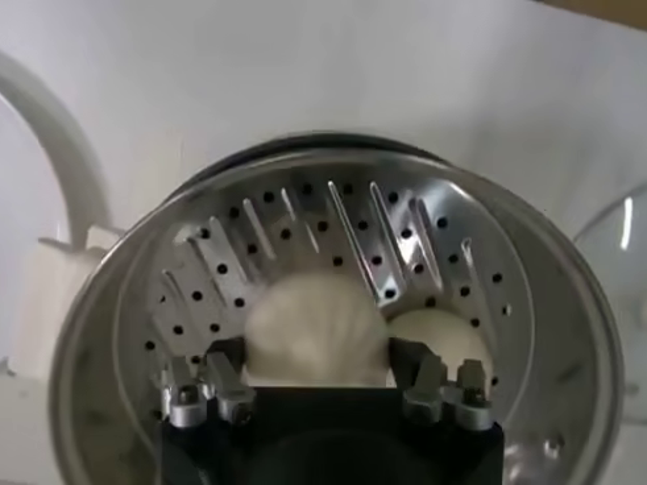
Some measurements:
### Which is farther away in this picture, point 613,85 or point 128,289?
point 613,85

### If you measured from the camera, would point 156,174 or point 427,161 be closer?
point 427,161

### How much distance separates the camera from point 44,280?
21.4 cm

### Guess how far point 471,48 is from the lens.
38.4 cm

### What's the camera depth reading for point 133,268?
26.1 cm

